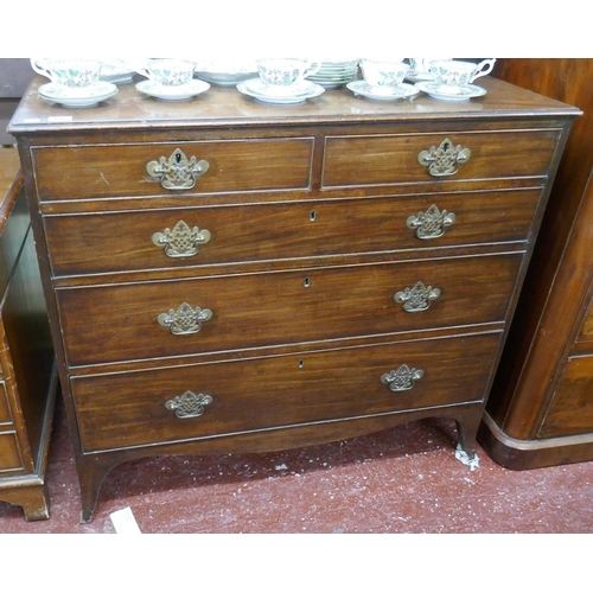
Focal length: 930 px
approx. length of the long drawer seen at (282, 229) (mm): 900
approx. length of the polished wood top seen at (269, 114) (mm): 1014
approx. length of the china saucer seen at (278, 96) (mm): 157
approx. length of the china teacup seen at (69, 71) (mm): 123
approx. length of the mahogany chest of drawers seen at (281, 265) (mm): 947
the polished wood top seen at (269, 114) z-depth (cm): 165
